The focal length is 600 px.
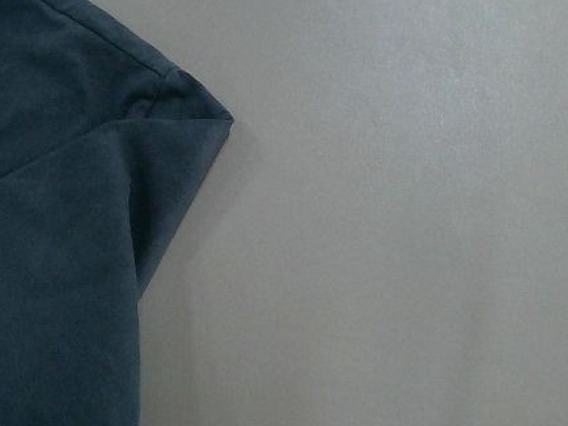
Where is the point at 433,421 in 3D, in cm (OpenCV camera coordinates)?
(6.9, 9.6, 28.1)

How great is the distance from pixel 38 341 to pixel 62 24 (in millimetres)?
162

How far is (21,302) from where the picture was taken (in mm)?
283

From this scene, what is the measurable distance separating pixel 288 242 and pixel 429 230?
0.069 metres

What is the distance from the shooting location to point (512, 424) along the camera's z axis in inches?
11.03

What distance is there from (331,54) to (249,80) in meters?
0.045

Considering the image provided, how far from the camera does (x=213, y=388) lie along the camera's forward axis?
0.935ft

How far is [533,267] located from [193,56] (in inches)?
7.85

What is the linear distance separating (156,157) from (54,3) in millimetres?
103

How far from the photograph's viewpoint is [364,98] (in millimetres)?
309

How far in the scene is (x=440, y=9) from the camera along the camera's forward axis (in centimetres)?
31.6

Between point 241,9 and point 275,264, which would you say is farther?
point 241,9

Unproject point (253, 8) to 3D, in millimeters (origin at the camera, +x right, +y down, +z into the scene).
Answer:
(-16, -108, 319)

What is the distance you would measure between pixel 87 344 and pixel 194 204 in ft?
0.275

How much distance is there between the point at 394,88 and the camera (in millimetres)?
310

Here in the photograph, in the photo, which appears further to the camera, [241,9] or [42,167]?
[241,9]

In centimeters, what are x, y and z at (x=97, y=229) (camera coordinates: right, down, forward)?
(-9.0, 0.8, 28.8)

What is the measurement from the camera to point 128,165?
0.969 ft

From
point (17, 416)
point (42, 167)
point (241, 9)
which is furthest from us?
point (241, 9)

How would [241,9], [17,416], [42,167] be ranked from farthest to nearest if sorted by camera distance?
[241,9] → [42,167] → [17,416]

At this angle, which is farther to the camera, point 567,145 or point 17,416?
point 567,145

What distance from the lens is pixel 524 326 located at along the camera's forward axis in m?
0.288

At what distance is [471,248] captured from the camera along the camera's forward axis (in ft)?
0.967
